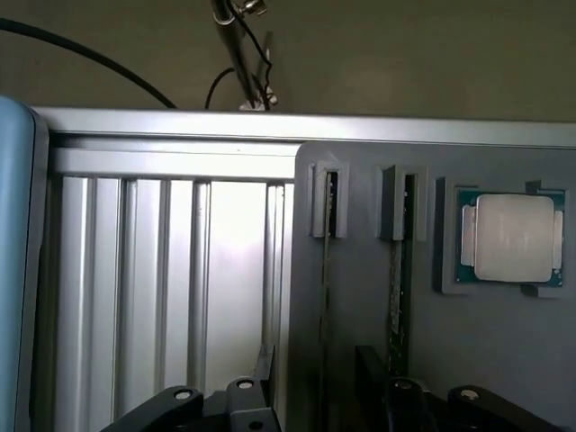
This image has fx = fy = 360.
A straight line from the square silver-lidded processor chip seen at column 511, row 239 to the ribbed aluminium table seen at column 161, row 270 would be 180 millimetres long.
The camera sees the square silver-lidded processor chip seen at column 511, row 239 at a depth of 168 millimetres.
The z-distance from the camera to the grey plastic holder tray seen at column 504, row 360 is 181 millimetres.
In this image, the depth of the ribbed aluminium table seen at column 161, row 270 is roughly 195 millimetres.
The image puts point column 54, row 382 at a depth of 191 millimetres.
As the crow flies, point column 184, row 318 to the grey plastic holder tray seen at column 504, row 360 is 170 millimetres.
